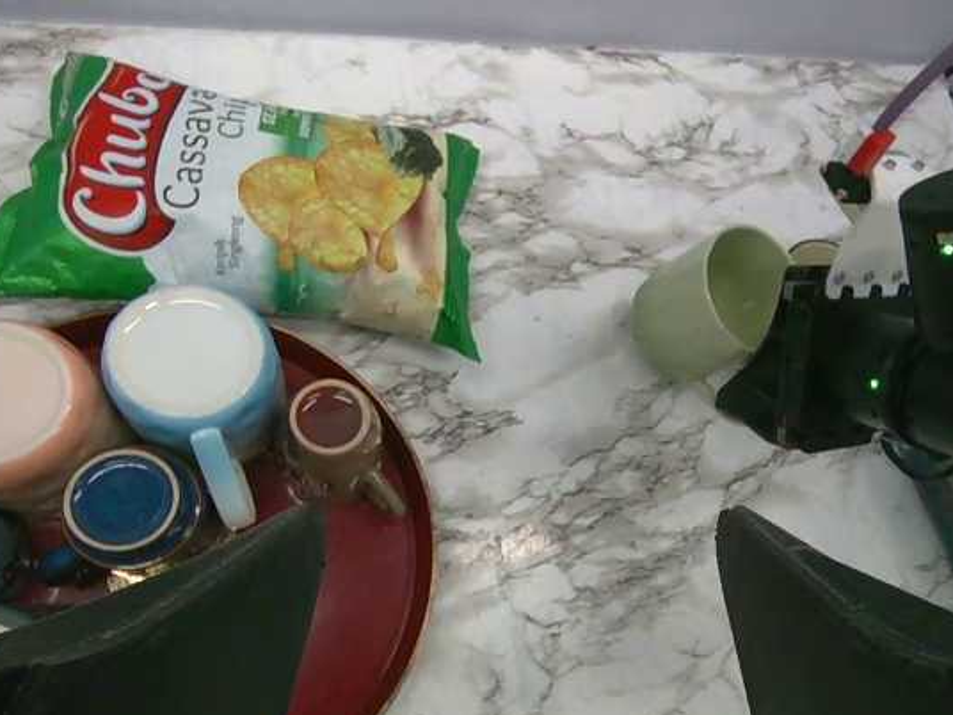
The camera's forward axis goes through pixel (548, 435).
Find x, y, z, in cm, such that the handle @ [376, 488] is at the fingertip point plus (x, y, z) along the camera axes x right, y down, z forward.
(-9.5, 1.2, 25.9)
